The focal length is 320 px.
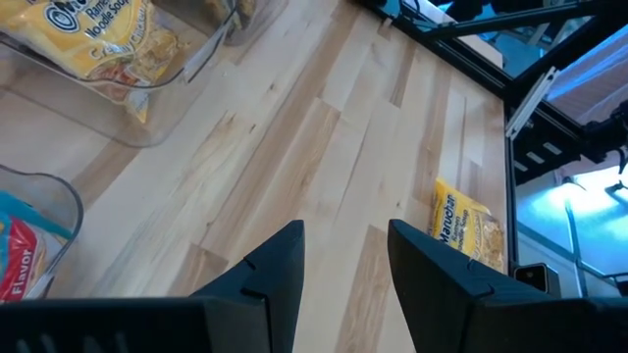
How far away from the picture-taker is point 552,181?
7.595 feet

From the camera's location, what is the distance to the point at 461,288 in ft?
0.20

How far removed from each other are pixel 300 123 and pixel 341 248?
175 mm

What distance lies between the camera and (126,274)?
0.889 feet

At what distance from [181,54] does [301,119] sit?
0.564ft

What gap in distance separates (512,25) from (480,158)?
254 mm

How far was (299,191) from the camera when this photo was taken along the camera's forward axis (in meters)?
0.38

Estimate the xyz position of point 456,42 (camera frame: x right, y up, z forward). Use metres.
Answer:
(0.295, 0.290, 0.665)

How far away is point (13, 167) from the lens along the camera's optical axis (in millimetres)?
275

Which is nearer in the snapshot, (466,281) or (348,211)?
(466,281)

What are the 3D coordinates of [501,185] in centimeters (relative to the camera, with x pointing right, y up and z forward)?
(32.3, -1.0, 55.1)

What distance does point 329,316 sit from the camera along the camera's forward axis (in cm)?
32.5

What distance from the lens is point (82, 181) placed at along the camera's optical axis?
0.29 meters

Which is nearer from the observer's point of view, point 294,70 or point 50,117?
point 50,117

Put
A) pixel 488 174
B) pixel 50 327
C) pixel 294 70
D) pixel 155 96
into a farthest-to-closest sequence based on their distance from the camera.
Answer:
pixel 488 174 → pixel 294 70 → pixel 155 96 → pixel 50 327

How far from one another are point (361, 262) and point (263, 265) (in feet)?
1.03

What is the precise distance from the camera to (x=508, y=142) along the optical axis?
62.5 cm

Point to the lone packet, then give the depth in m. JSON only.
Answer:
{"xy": [470, 230], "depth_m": 0.419}
